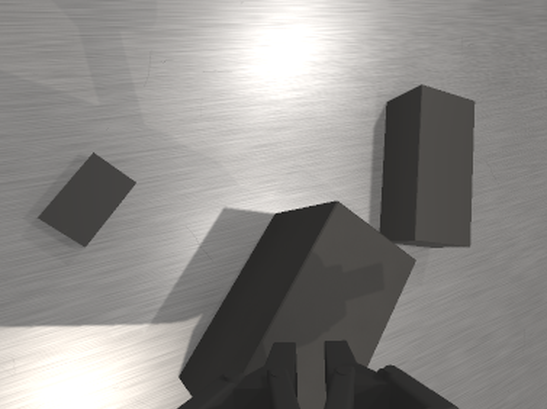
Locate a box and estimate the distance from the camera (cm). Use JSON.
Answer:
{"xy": [305, 299], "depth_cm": 20.1}

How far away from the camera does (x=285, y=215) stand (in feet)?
0.880

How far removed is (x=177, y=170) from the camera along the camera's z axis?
269 mm

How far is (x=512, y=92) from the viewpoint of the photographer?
1.274 feet

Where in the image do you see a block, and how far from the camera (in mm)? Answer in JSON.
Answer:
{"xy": [87, 200], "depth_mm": 236}

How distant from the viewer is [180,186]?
0.268 metres

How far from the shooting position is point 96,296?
0.805 ft

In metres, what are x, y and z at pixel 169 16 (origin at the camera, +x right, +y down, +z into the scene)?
(-0.062, -0.114, 0.276)

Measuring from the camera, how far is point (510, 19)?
1.299ft

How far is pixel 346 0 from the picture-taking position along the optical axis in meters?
0.327

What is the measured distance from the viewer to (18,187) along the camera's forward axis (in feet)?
0.780
